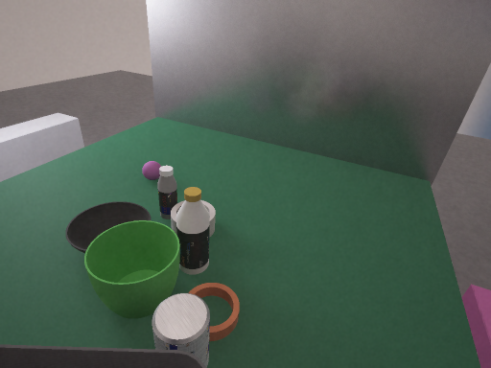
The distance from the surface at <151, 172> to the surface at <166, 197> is 182 millimetres.
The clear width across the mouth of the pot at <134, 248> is 140 millimetres.
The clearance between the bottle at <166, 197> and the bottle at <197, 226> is 127 millimetres.
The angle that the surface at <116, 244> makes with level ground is 85°.
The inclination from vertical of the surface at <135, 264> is 21°.
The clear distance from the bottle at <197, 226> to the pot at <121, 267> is 12 millimetres.
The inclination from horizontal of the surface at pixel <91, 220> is 52°.
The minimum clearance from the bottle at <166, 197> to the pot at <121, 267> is 142 millimetres.
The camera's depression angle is 31°.
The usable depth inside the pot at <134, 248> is 106 millimetres.
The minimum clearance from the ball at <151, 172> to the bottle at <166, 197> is 136 millimetres.
